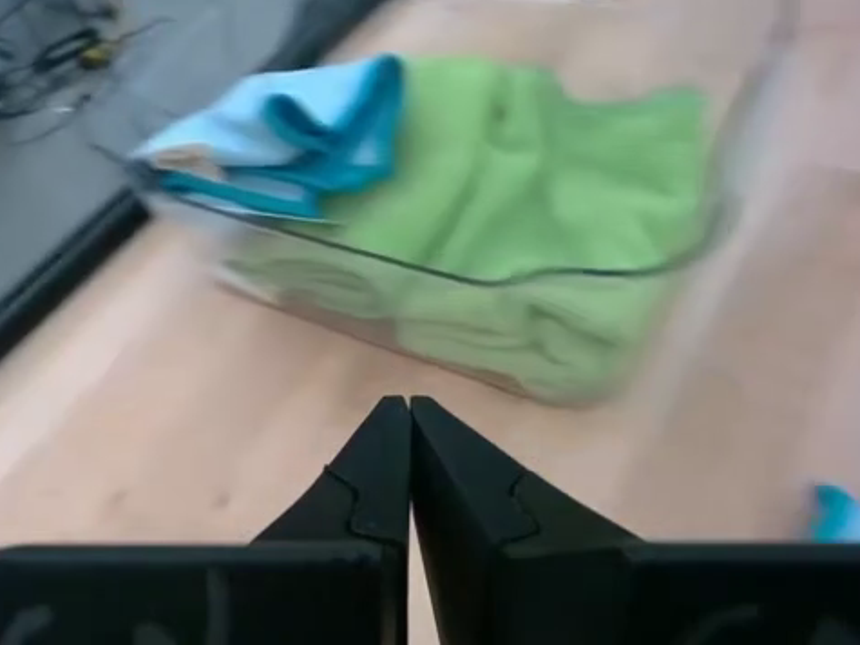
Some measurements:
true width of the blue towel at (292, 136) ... 11 cm
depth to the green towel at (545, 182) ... 27 cm
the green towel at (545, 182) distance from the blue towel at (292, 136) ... 12 cm
